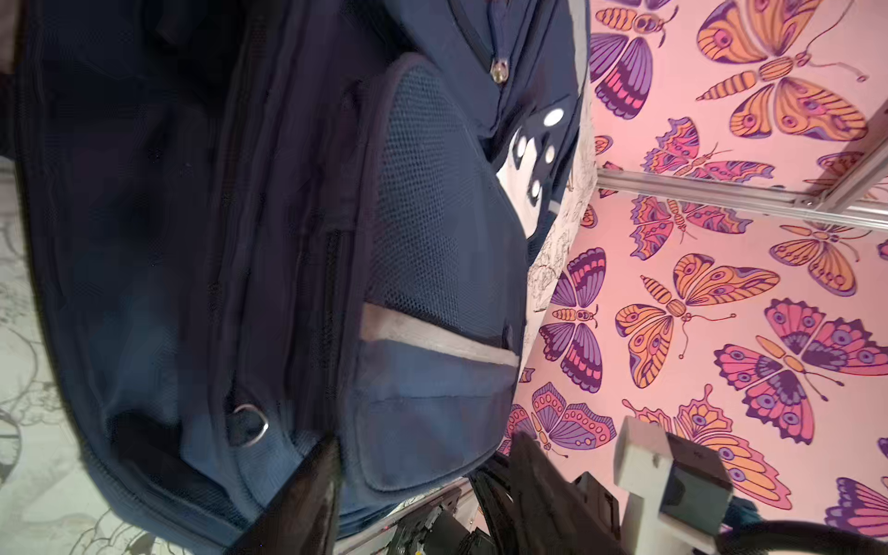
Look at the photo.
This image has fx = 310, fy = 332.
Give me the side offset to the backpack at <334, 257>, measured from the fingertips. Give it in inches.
1.2 inches left
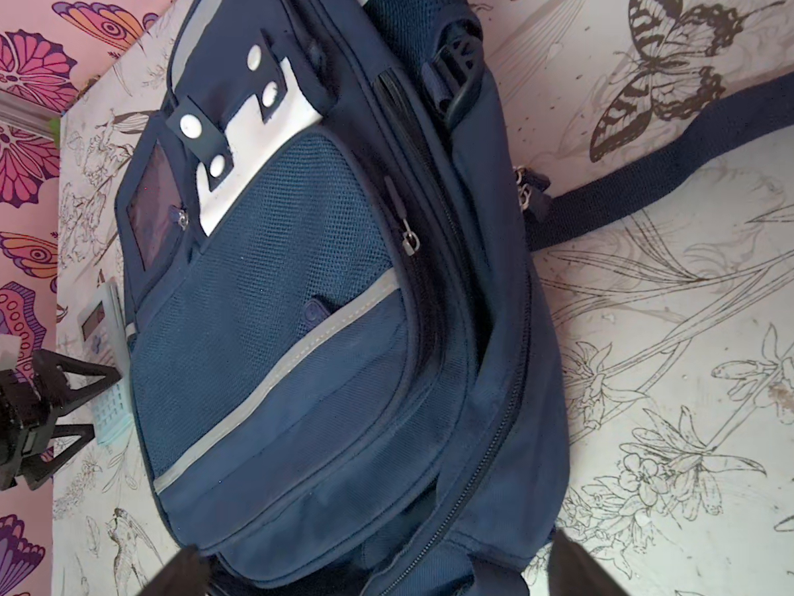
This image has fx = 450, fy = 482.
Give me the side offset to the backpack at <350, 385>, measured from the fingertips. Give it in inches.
0.5 inches left
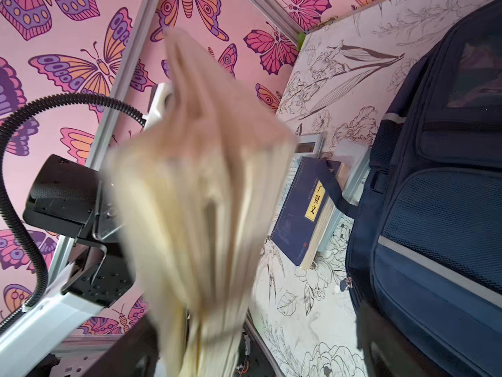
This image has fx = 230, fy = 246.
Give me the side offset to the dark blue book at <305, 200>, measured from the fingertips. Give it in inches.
3.5 inches right
